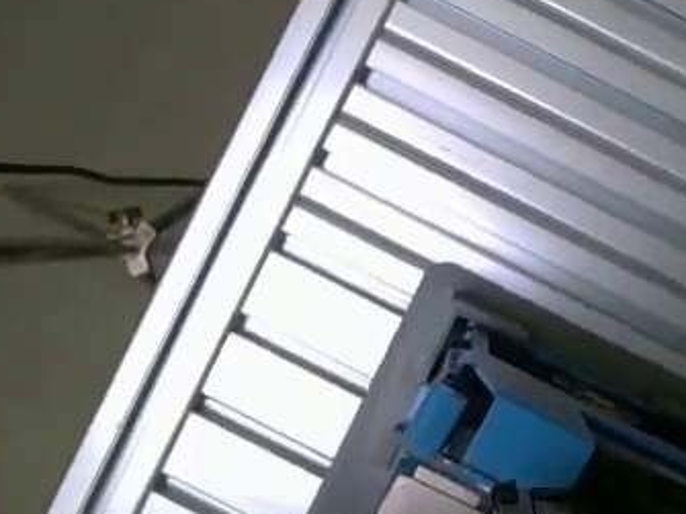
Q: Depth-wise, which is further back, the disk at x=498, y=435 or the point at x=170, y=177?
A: the point at x=170, y=177
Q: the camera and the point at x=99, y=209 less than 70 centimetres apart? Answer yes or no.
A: no
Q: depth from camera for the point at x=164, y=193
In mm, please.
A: about 1180 millimetres
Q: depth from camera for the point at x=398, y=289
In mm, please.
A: about 347 millimetres
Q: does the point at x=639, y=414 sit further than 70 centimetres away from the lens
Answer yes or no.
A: no
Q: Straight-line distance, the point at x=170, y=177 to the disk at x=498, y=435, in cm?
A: about 104.2 centimetres
